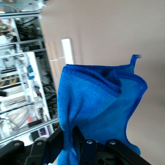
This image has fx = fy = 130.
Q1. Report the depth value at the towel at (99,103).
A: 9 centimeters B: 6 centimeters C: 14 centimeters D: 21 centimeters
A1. C

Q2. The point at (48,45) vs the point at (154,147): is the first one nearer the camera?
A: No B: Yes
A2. A

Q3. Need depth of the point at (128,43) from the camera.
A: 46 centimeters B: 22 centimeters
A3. A

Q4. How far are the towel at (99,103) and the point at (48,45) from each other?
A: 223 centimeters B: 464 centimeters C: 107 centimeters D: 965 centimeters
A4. C

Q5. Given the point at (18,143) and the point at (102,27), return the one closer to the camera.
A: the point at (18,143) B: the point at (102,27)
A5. A

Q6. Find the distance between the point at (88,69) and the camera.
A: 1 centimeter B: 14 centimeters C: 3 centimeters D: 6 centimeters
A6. B

